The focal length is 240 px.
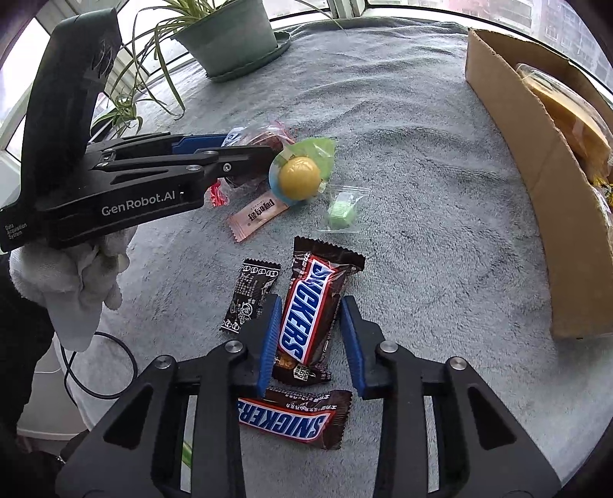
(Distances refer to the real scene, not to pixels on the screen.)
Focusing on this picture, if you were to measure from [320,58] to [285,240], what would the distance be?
244mm

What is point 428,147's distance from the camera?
0.472 feet

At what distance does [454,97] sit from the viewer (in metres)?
0.153

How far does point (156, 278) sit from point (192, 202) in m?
0.132

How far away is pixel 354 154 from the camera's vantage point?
15.9cm

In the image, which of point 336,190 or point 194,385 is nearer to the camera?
point 194,385

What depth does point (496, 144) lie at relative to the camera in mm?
127

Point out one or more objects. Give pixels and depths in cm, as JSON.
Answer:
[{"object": "yellow ball candy", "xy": [299, 178], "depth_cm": 13.7}, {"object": "small black packet", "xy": [249, 295], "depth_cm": 13.5}, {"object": "pink sachet", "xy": [257, 217], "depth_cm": 15.8}, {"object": "green candy", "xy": [341, 213], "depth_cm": 13.3}]

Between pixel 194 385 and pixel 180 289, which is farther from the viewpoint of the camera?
pixel 180 289

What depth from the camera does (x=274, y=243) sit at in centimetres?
15.3

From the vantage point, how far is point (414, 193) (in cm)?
13.6

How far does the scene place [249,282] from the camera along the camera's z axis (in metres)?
0.139

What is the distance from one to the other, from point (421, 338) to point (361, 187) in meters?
0.099

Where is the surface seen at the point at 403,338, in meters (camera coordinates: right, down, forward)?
(0.050, 0.051, 0.110)

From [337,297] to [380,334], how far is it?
0.033 meters

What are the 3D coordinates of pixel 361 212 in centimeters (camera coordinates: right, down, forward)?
(3.3, -1.9, 14.3)

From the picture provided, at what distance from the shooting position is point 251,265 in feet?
0.490
